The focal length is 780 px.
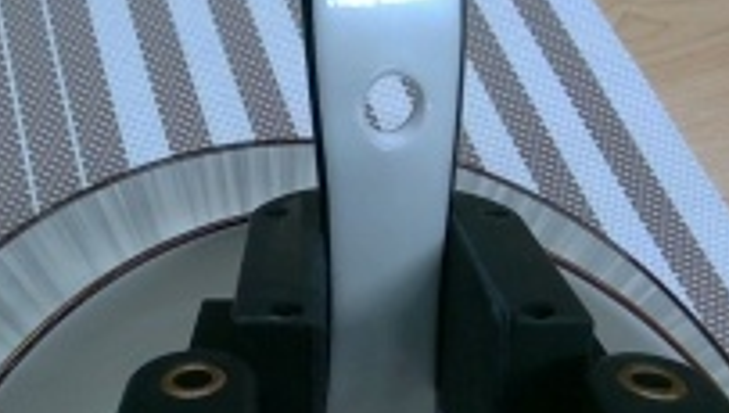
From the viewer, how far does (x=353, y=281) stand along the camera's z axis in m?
0.094

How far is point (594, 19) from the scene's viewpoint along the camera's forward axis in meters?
0.247

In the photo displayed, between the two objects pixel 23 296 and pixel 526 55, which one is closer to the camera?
pixel 23 296

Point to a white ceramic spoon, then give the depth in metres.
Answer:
(386, 217), 0.092 metres

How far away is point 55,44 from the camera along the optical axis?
0.217 metres

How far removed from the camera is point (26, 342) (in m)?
0.140

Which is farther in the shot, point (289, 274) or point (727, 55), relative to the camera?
point (727, 55)

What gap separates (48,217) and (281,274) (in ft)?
0.272

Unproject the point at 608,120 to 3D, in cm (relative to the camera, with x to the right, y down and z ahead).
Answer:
(6.9, -2.4, 22.8)

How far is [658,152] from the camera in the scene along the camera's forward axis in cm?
22.5

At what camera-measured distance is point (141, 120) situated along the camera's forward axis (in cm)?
20.8

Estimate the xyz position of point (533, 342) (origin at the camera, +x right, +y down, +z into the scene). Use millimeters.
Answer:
(16, 13, 77)

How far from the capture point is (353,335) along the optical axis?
0.318 feet

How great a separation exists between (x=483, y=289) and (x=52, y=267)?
0.314ft

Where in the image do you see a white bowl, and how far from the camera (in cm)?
(84, 342), 14.1 cm

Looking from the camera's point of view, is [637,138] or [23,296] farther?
[637,138]

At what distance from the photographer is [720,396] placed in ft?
0.239

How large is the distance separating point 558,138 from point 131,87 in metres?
0.120
